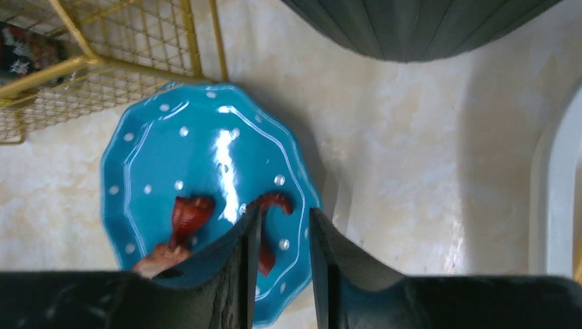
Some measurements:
[INFO] the point at (117,36) distance from lens: 10.4 inches
[INFO] the point at (244,242) range from camera: 3.8 inches
[INFO] real distance the point at (149,172) to the point at (440,180): 8.9 inches
